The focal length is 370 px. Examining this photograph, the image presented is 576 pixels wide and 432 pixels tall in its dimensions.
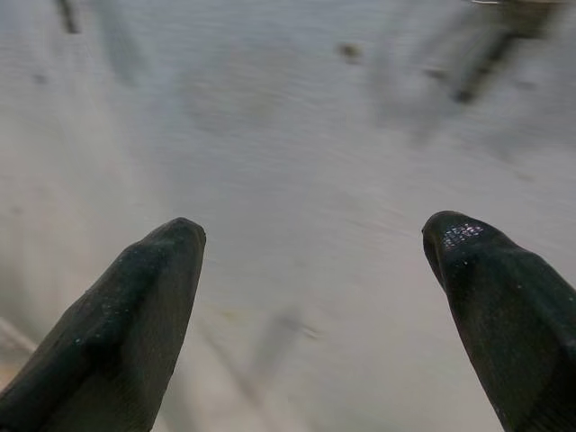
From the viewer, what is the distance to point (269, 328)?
0.830 ft

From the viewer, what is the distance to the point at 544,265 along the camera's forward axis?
2.75 inches

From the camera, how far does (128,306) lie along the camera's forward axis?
0.204 feet

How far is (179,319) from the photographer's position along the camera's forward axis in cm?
8.3

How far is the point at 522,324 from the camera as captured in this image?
0.07 m

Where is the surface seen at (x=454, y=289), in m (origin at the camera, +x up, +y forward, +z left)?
(-0.019, 0.086, -0.039)

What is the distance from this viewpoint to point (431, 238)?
96 millimetres

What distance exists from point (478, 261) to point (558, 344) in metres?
0.02

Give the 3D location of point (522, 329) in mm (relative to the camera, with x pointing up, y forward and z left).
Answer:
(-22, 66, -43)

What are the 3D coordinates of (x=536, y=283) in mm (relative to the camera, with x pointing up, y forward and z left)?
(-13, 66, -45)

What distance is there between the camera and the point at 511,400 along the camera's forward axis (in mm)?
69

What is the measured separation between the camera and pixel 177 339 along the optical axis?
83mm

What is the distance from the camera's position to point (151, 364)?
6.9cm

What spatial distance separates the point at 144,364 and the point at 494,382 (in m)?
0.07

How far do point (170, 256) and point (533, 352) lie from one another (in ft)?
0.23
